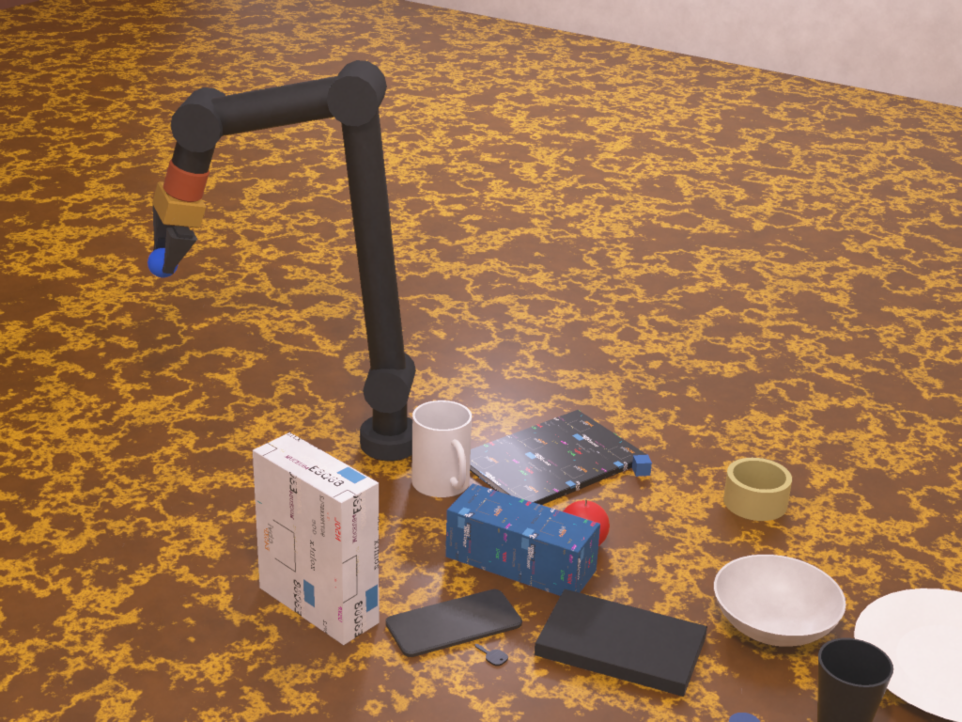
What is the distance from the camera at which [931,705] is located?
1609 mm

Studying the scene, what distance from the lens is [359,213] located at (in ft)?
6.220

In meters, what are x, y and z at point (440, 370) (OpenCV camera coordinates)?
(-0.069, 0.017, 2.314)

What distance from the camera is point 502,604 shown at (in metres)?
1.757

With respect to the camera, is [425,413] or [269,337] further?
[269,337]

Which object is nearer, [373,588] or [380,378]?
[373,588]

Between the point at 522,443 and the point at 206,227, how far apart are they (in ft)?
3.400

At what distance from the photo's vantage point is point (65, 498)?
1.947 m

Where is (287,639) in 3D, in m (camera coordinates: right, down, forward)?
(-0.239, 0.344, 1.696)

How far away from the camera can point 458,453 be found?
1.922 meters

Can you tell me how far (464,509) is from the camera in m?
1.821

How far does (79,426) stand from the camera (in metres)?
2.119

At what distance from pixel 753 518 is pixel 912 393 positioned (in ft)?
1.672

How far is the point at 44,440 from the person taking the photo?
208.0cm

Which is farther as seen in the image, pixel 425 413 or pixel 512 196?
pixel 512 196

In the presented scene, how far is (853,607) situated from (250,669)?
77.7cm

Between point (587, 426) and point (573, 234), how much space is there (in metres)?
0.790

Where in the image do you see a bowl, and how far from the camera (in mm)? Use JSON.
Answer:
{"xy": [779, 599], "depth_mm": 1790}
